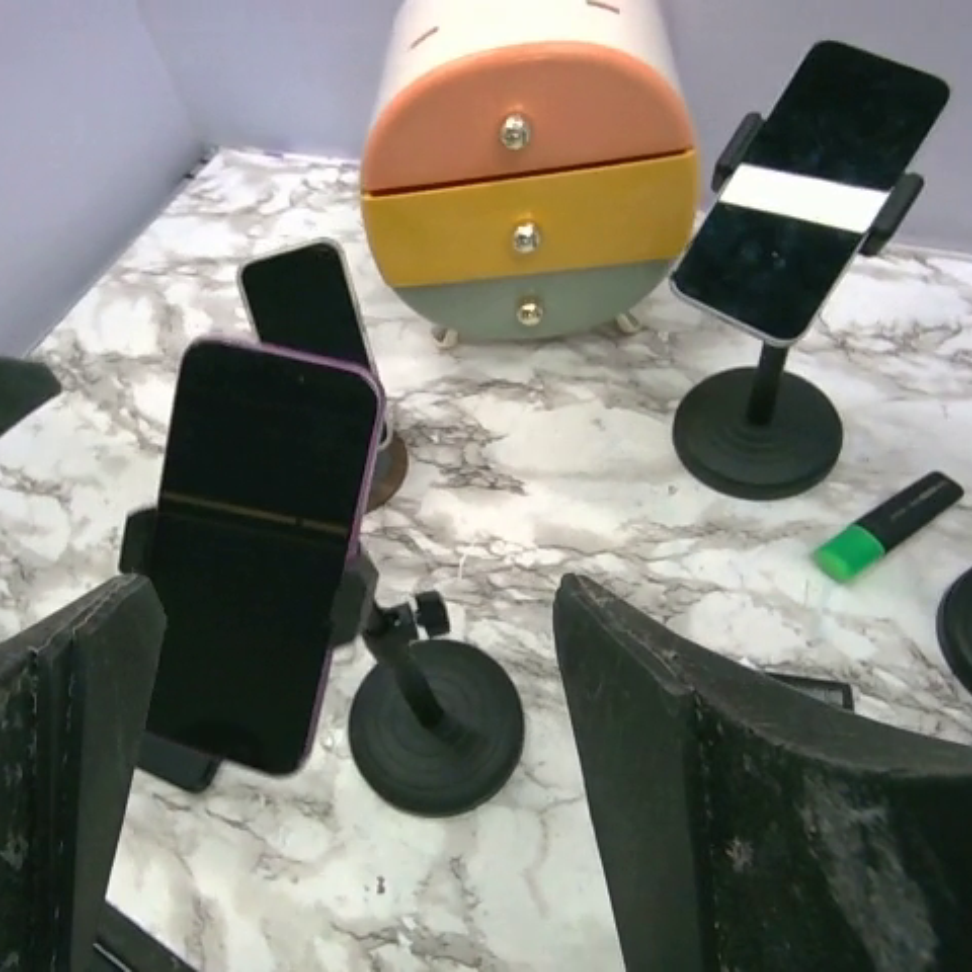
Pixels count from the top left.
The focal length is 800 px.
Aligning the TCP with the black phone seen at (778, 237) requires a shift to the right.
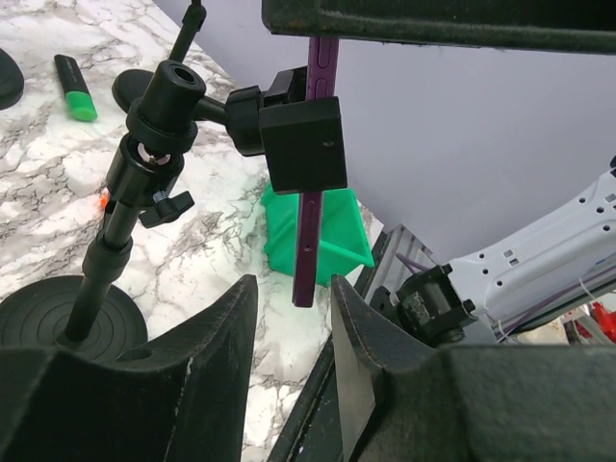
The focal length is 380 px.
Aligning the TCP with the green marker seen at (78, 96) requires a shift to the left.
